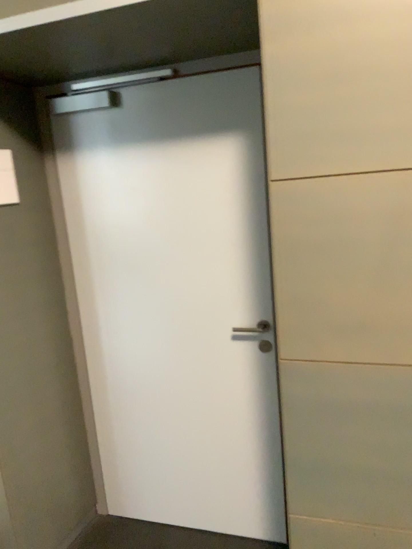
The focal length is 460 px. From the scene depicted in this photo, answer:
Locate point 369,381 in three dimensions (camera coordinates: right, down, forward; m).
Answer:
(0.45, 0.31, 1.26)

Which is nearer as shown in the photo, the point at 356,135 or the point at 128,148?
the point at 356,135

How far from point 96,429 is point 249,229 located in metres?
1.24

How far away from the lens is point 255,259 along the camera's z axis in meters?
1.81

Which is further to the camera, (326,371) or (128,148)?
(128,148)

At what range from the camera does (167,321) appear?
1.99 metres

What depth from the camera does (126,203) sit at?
192cm

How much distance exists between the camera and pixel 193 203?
1835 mm

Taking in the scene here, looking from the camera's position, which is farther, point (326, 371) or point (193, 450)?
point (193, 450)

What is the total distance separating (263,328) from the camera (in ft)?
6.09

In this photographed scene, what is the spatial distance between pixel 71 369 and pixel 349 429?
1300 mm

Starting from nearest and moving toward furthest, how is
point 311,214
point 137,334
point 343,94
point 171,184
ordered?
point 343,94, point 311,214, point 171,184, point 137,334

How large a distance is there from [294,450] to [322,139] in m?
0.89

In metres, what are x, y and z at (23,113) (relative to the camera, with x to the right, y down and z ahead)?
(-0.72, -0.62, 1.84)

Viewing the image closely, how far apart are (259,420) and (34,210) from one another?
1.28 metres

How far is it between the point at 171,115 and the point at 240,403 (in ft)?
3.96

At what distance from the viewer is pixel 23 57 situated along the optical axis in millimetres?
1562

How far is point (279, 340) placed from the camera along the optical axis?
1.35 m

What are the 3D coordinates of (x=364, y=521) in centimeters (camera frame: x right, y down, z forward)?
(47, 74, 135)

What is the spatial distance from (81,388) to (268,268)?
1066 mm

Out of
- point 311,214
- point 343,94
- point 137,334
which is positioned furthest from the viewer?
point 137,334

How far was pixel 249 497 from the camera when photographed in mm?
2043

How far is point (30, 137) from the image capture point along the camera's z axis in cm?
187
